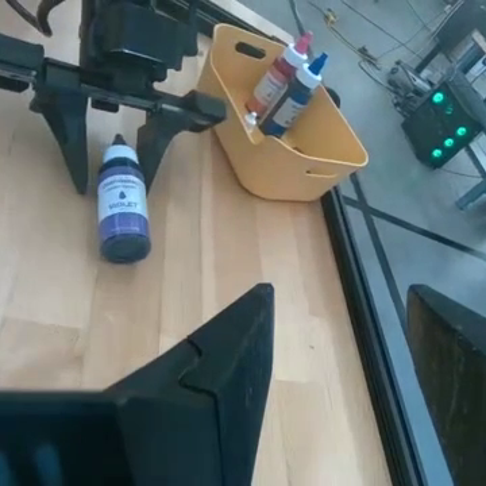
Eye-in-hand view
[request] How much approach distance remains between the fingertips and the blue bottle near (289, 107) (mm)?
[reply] 431 mm ahead.
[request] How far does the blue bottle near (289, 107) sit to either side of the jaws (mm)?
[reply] 19 mm left or so.
